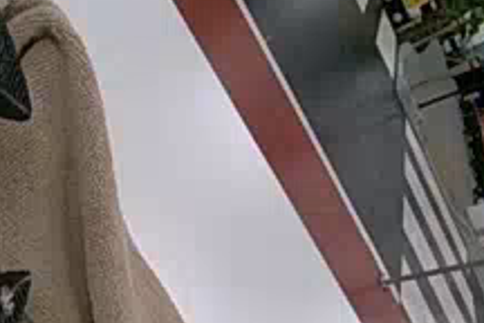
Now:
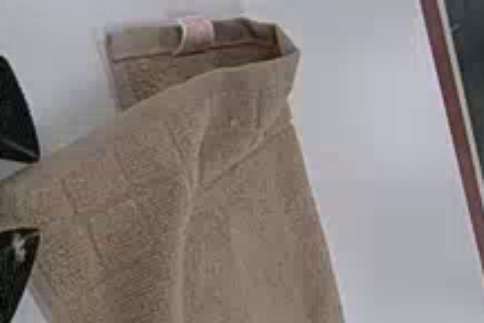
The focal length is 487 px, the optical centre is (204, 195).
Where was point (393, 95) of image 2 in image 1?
[118, 29]
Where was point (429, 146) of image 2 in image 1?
[189, 89]
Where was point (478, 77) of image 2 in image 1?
[302, 80]
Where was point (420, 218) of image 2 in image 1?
[196, 169]
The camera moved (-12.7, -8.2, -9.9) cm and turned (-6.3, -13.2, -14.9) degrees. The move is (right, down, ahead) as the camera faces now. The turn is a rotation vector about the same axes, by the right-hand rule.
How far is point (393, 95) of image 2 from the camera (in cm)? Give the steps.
Match in image 1: (118, 29)
Lens distortion: small
Corrected for the turn = (118, 29) rotated by (6.3, 13.2, 14.9) degrees = (283, -35)
Disparity in y = -35 - 95 = -130 px
Pixels from centre = -35 - 195 = -230 px
Depth = (focal length × move down - pixels from centre × move ahead) / disparity = (487 × (-8.2) - (-230) × (-9.9)) / (-130) = (-3993.4 - 2277) / (-130) = -6270.4 / (-130) = 48.2 cm
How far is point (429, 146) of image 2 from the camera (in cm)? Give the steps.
Match in image 1: (189, 89)
Lens distortion: small
Corrected for the turn = (189, 89) rotated by (6.3, 13.2, 14.9) degrees = (340, 43)
Disparity in y = 43 - 146 = -103 px
Pixels from centre = 43 - 195 = -152 px
Depth = (focal length × move down - pixels from centre × move ahead) / disparity = (487 × (-8.2) - (-152) × (-9.9)) / (-103) = (-3993.4 - 1504.8) / (-103) = -5498.2 / (-103) = 53.4 cm
